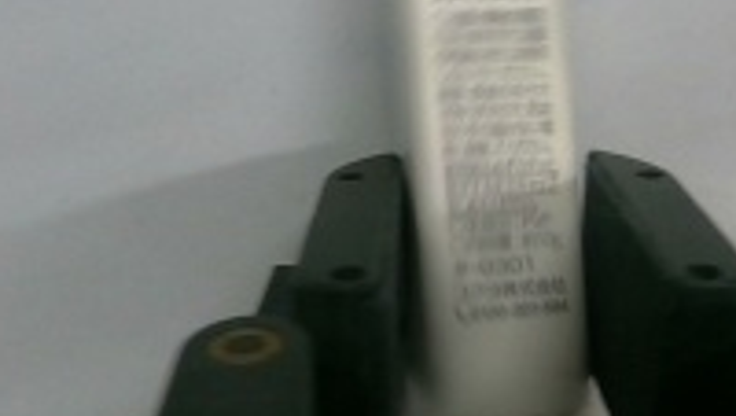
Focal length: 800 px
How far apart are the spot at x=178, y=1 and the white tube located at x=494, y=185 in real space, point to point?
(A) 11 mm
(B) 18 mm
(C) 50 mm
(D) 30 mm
(C) 50 mm
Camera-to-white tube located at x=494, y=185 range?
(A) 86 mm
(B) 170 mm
(A) 86 mm
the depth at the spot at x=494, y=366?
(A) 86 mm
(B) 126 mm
(A) 86 mm
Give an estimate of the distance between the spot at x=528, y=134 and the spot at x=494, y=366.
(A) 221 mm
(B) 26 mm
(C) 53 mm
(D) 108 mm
(B) 26 mm
